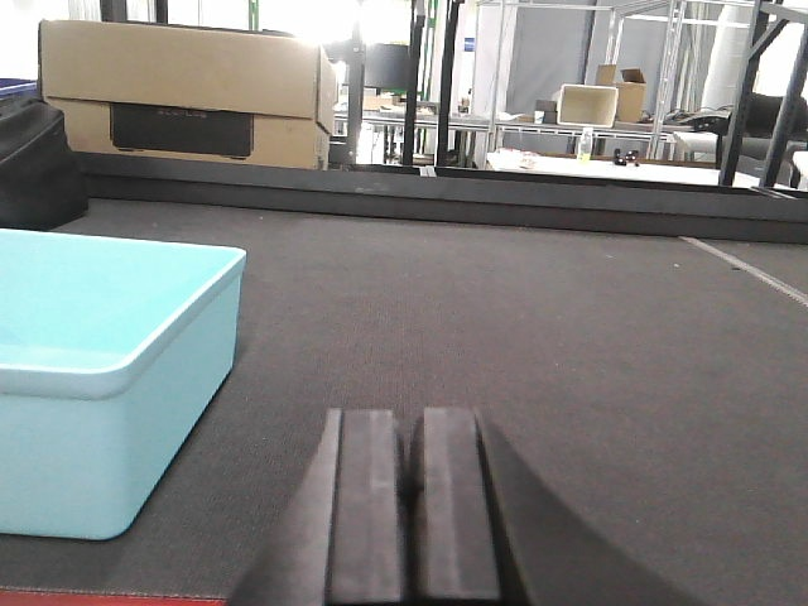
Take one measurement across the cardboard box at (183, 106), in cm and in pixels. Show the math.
True span ≈ 20.7 cm
Opposite edges: (180, 157), (190, 27)
Apparent span = √((190 - 180)² + (157 - 27)²) = 130 px
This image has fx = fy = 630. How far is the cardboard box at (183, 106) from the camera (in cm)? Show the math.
Distance = focal length · true span / apparent span = 630 · 20.7 / 130 = 100.3 cm
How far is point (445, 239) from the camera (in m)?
1.004
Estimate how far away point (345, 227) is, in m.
1.028
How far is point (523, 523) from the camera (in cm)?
8.1
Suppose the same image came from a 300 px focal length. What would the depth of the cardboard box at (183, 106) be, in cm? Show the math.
Distance = focal length · true span / apparent span = 300 · 20.7 / 130 = 47.8 cm
